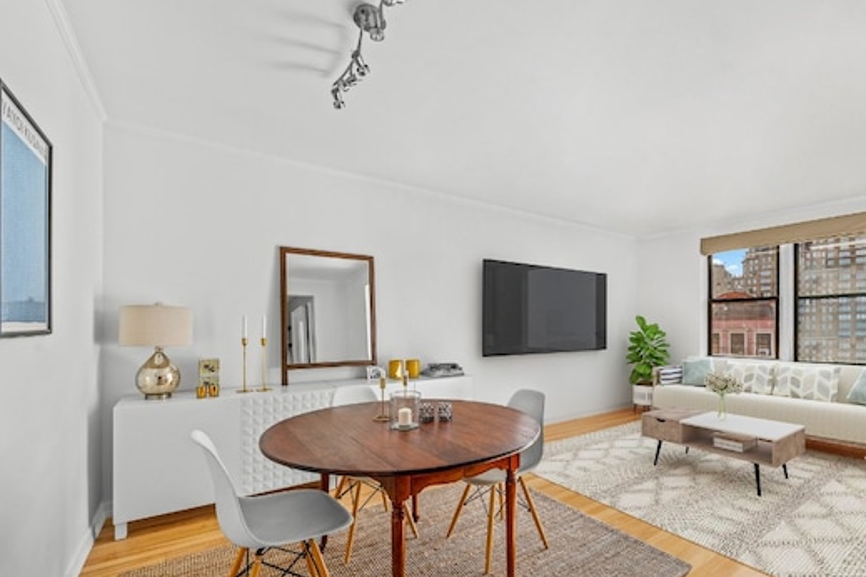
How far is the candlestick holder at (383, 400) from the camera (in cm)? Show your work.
Endpoints: (385, 375), (381, 422)
Actual size ≈ 24.2 cm
Size in pixels = √((385 − 381)² + (422 − 375)²) = 47 px
Focal length ≈ 450 px
Distance from the camera = focal length × actual size / size in pixels = 450 × 24.2 / 47 = 231.7 cm
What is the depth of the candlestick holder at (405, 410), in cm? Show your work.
Endpoints: (405, 389), (405, 430)
Actual size ≈ 18.8 cm
Size in pixels = 430 − 389 = 41 px
Distance from the camera = focal length × actual size / size in pixels = 450 × 18.8 / 41 = 206.3 cm
